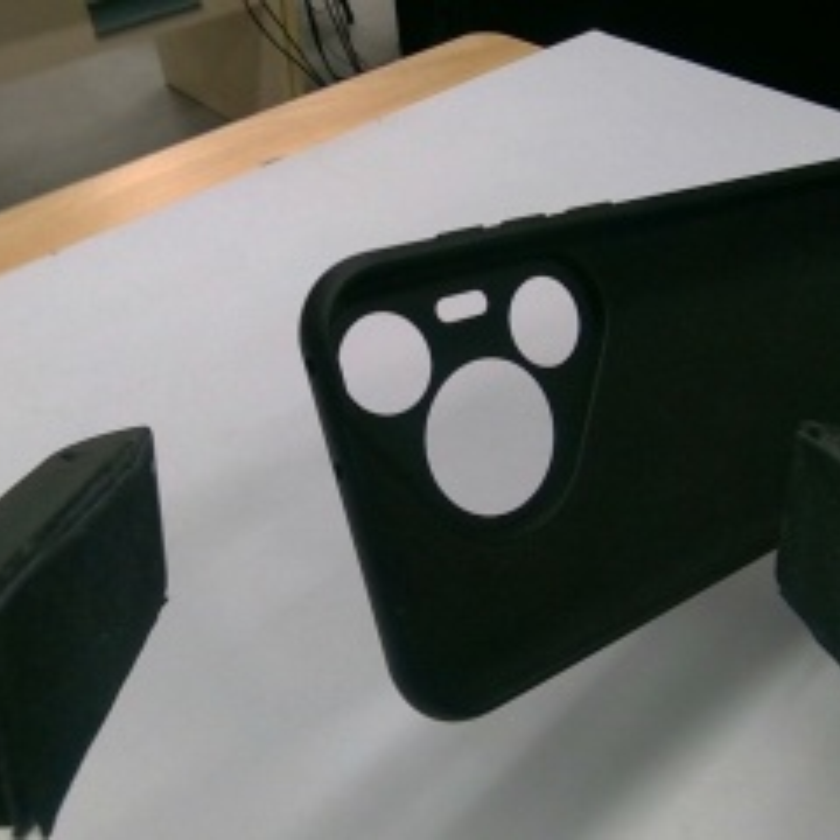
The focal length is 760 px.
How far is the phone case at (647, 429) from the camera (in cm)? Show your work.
True size ≈ 8.3 cm
Edge pixels: (592, 206), (690, 597)
Apparent size = √((690 - 592)² + (597 - 206)²) = 403 px
Depth = focal length · true size / apparent size = 760 · 8.3 / 403 = 15.7 cm
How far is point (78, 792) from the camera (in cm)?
19.1
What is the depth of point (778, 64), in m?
0.987
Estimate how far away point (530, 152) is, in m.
0.412
